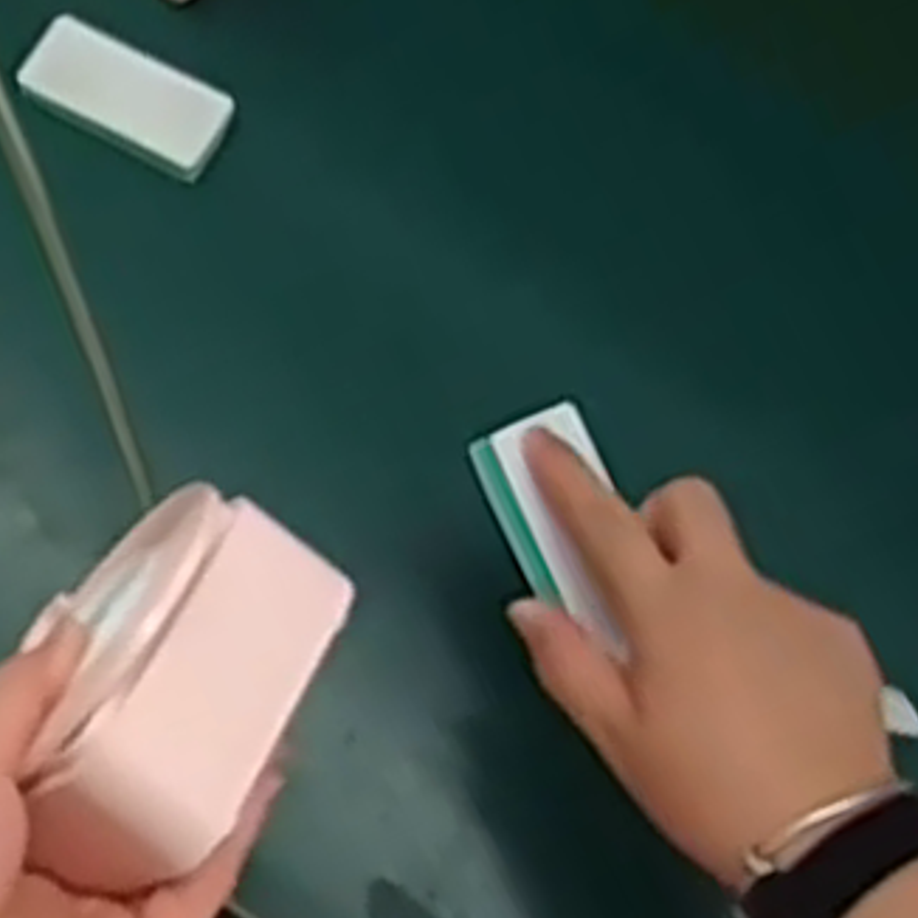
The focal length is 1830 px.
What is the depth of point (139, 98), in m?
0.822
